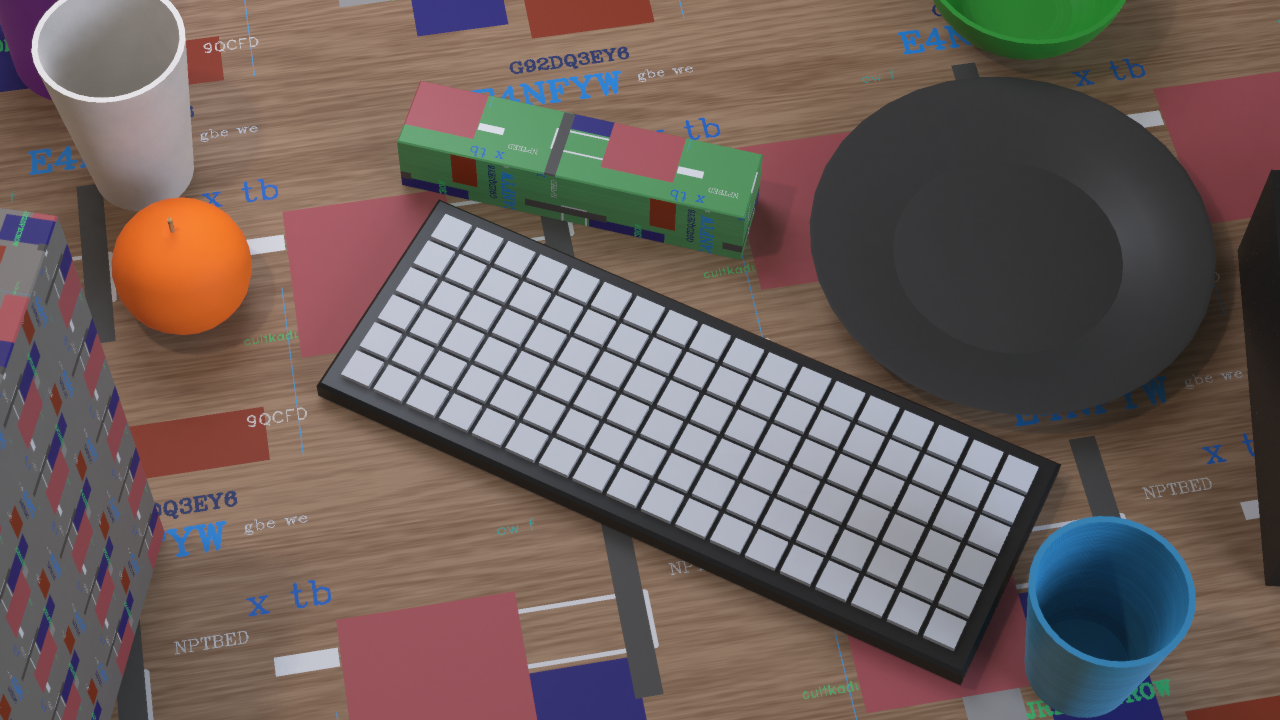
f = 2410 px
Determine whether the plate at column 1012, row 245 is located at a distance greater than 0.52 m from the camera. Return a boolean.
true
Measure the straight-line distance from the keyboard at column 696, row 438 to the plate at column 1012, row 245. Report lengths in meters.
0.21
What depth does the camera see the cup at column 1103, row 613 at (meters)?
1.17
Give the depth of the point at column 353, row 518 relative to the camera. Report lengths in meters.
1.21
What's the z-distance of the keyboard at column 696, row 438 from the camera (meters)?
1.22
